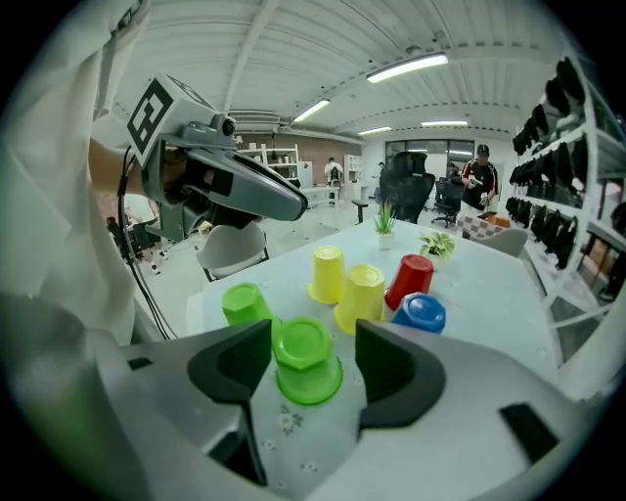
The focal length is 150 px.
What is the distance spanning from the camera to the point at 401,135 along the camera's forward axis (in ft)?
13.177

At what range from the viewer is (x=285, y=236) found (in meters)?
2.674

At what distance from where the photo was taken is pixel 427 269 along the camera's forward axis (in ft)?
0.551

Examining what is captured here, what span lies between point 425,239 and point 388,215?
11.9 centimetres

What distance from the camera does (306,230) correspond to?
106.37 inches

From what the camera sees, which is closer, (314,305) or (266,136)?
(314,305)

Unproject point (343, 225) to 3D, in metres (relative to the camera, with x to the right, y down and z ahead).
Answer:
(0.633, -0.475, 2.973)

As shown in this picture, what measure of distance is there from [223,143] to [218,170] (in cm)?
6.7

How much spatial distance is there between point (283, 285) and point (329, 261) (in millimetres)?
124

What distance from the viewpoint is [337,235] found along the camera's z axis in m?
0.505

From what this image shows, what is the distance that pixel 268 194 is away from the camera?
0.354 feet

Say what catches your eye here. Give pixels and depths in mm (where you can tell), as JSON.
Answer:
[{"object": "green cup", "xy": [305, 364]}, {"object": "blue cup", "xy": [420, 314], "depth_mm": 113}, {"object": "red cup", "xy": [412, 283], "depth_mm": 177}, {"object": "table", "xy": [489, 285]}]

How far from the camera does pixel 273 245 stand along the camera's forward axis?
2.386 metres

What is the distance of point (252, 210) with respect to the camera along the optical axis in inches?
4.45

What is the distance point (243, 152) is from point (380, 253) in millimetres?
4057

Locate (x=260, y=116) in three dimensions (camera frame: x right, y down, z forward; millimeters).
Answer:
(-1272, -3200, 2751)

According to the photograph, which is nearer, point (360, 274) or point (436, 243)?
point (360, 274)

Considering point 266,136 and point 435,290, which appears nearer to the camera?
point 435,290
